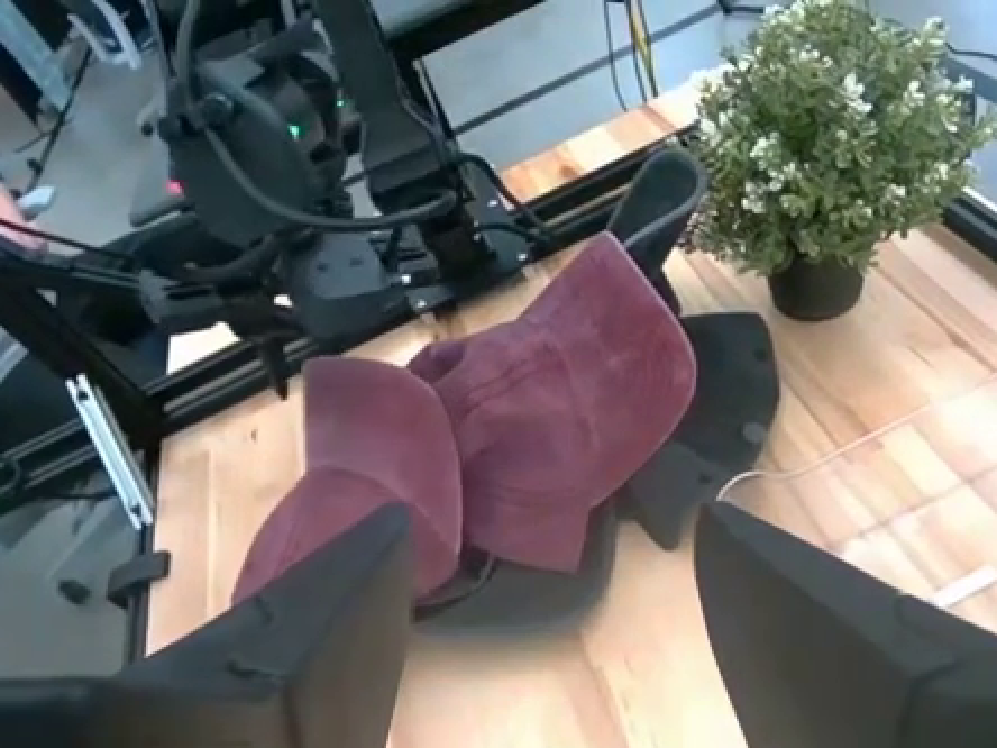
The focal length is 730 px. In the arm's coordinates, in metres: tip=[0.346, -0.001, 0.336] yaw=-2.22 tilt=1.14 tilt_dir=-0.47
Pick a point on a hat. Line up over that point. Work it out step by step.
Hat: pixel (566, 385)
Going straight down, the gripper lands: below the image
Error right in the image ≈ -0.047 m
Error up in the image ≈ 0.259 m
Image right, in the arm's axes = (cos(yaw), sin(yaw)) = (cos(-2.22), sin(-2.22)) = (-0.605, -0.797)
Image up, in the arm's axes = (-sin(yaw), cos(yaw)) = (0.797, -0.605)
Move = error right × image right + error up × image up = -0.047 × (-0.605, -0.797) + 0.259 × (0.797, -0.605) = (0.235, -0.119) m
Target = tip + move = (0.346, -0.001) + (0.235, -0.119) = (0.581, -0.120) m
Distance to move = √(0.235² + (-0.119)²) = 0.263 m
Lined up before moving (within 0.02 m)? 0.263 ≥ 0.02, so no
